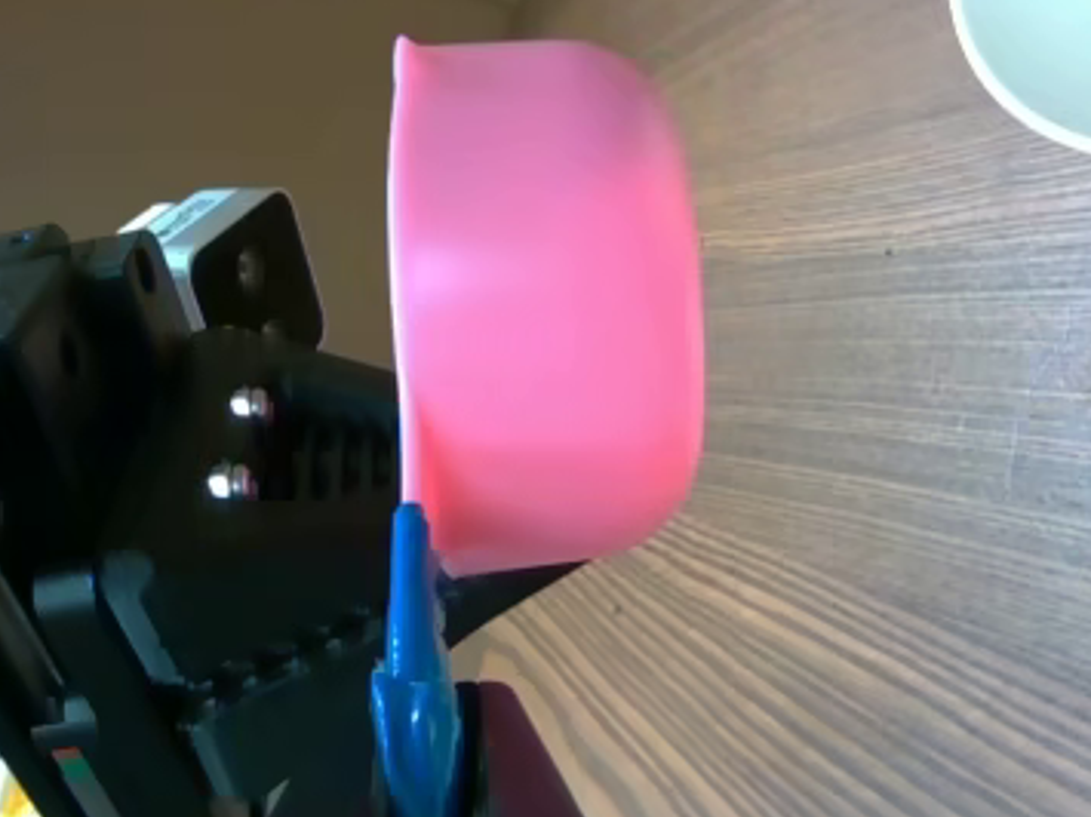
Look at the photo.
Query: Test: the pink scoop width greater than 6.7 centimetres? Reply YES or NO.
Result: NO.
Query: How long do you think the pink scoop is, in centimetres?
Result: About 6.3 centimetres.
